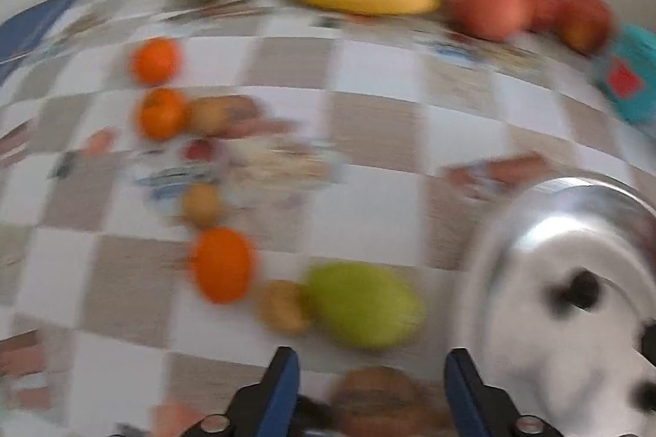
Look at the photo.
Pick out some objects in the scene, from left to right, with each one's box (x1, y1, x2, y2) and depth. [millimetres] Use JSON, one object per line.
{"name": "orange fruit", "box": [131, 37, 182, 86], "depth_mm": 197}
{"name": "orange fruit", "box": [136, 88, 189, 141], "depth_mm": 185}
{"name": "orange fruit", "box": [191, 227, 255, 304], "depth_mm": 154}
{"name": "green pear", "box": [305, 262, 426, 351], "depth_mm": 154}

